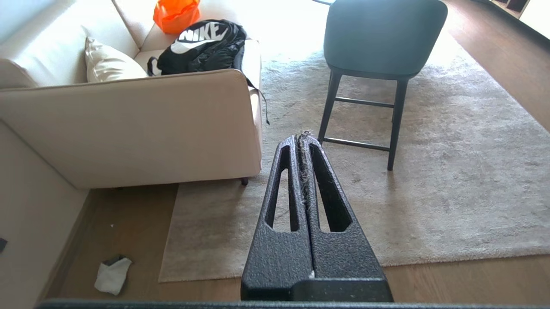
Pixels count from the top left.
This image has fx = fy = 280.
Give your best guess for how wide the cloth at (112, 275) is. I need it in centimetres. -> Edge to edge, the cloth at (112, 275) spans 11.3 centimetres.
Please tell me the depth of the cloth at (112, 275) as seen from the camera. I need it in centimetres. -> Looking through the camera, the cloth at (112, 275) is about 109.5 centimetres away.
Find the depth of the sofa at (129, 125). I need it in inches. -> In camera coordinates, the sofa at (129, 125) has a depth of 38.3 inches.
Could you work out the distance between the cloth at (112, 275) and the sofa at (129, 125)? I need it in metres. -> The actual distance between the cloth at (112, 275) and the sofa at (129, 125) is close to 0.608 metres.
